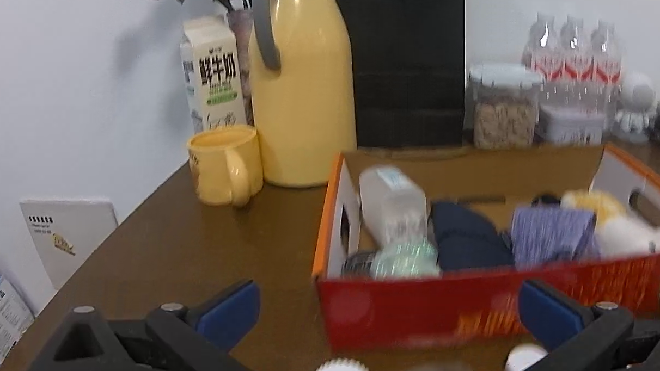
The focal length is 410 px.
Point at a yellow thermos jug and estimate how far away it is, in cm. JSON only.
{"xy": [300, 43], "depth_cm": 45.7}
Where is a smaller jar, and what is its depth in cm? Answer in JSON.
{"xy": [506, 89], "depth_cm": 59.3}
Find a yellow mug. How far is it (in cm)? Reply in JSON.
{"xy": [224, 155], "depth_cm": 45.2}
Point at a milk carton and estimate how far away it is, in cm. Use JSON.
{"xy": [209, 57], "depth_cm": 53.4}
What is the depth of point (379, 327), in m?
0.254
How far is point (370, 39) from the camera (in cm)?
59.7
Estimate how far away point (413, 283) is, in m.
0.237
